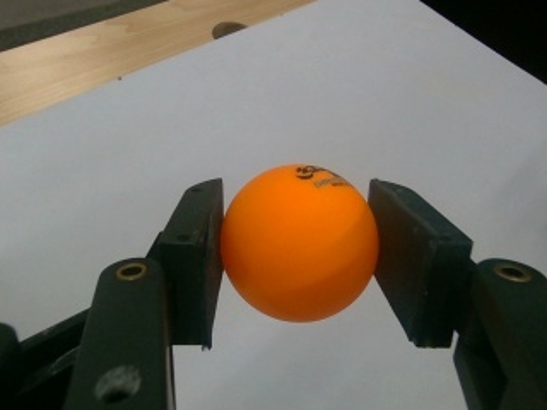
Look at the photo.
**Question:** Determine whether pixel [378, 41] is positioned at a distance of less than 0.2m from the camera.
a. Yes b. No
**Answer:** b

**Question:** Which is the far one, pixel [387, 67] or pixel [375, 320]?
a. pixel [387, 67] b. pixel [375, 320]
**Answer:** a

**Question:** Pixel [392, 111] is how far from the camera?
a. 0.21m b. 0.36m
**Answer:** b

**Question:** Camera-to-pixel [279, 53] range?
a. 0.19m b. 0.09m c. 0.37m d. 0.73m
**Answer:** c

**Question:** From the camera, how far is pixel [499, 163]?
a. 0.16m b. 0.24m c. 0.35m
**Answer:** c

**Question:** Length of the straight line joining pixel [387, 67] and pixel [375, 320]?
a. 0.19m b. 0.12m c. 0.27m d. 0.41m
**Answer:** c

